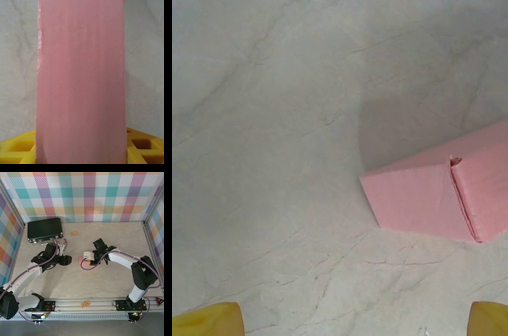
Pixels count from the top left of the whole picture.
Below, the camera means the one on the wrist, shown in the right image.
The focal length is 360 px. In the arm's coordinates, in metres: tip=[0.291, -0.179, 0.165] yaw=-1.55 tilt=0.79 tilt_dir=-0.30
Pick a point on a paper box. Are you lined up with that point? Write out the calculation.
Paper box: at (503, 185)
Spot straight below the gripper: (283, 305)
Error right in the picture ≈ 0.087 m
Error up in the picture ≈ 0.055 m
Picture right, in the arm's axes = (cos(yaw), sin(yaw)) = (cos(-1.55), sin(-1.55)) = (0.021, -1.000)
Picture up, in the arm's axes = (-sin(yaw), cos(yaw)) = (1.000, 0.021)
Move = error right × picture right + error up × picture up = 0.087 × (0.021, -1.000) + 0.055 × (1.000, 0.021) = (0.057, -0.086) m
New position = tip + move = (0.291, -0.179) + (0.057, -0.086) = (0.348, -0.265) m
Distance to move = √(0.057² + (-0.086)²) = 0.103 m
Lined up (within 0.02 m)? 0.103 ≥ 0.02, so no
